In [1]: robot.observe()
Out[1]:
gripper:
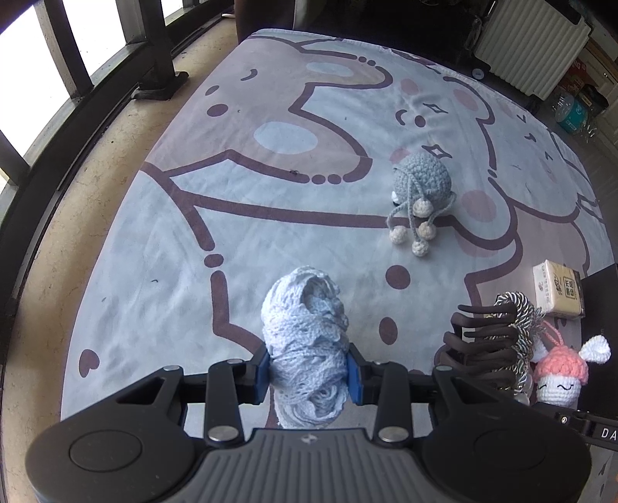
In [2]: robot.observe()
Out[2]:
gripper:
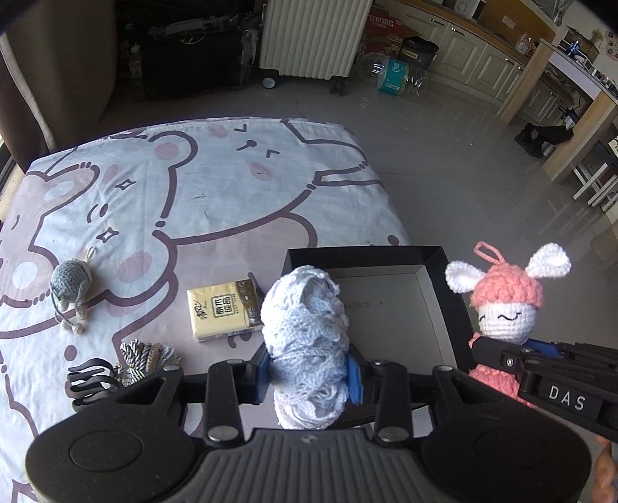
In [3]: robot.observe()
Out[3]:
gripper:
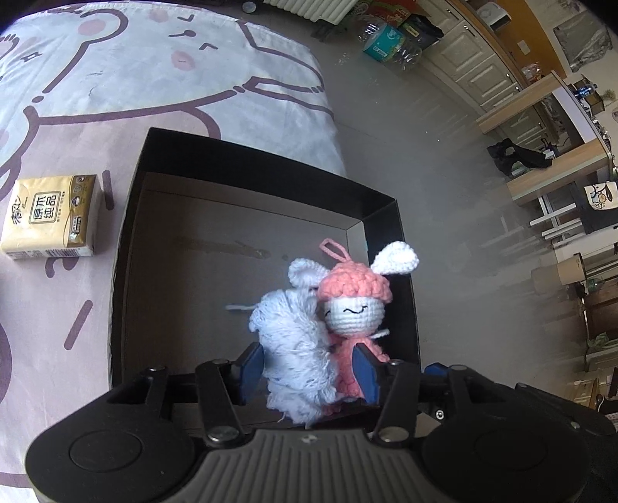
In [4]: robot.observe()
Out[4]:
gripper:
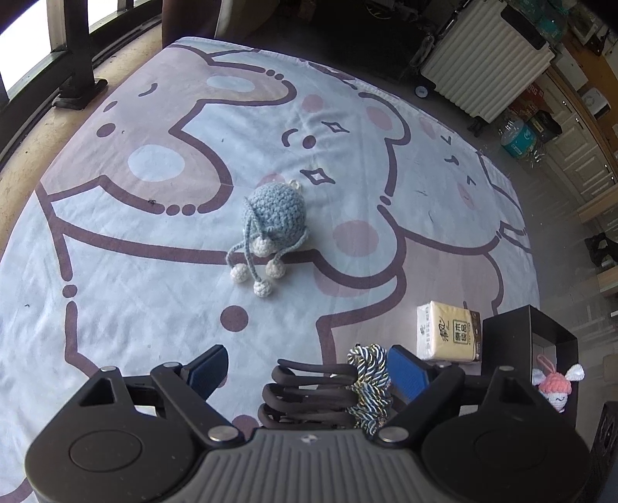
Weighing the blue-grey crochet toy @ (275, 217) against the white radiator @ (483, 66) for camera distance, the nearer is the blue-grey crochet toy.
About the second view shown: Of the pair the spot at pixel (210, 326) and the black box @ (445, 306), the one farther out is the black box @ (445, 306).
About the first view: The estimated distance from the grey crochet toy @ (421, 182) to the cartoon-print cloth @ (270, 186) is 127 mm.
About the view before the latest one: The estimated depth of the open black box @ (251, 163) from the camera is 178 mm.
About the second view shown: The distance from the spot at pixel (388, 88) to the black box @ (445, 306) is 1136 mm.
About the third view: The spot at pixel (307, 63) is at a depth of 352 mm.
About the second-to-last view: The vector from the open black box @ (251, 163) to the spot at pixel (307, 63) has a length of 313 mm.
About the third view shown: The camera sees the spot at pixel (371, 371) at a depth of 109 mm.
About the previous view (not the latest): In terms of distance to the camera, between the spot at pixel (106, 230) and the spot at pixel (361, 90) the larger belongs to the spot at pixel (361, 90).
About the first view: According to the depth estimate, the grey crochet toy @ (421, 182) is 205 mm from the camera.
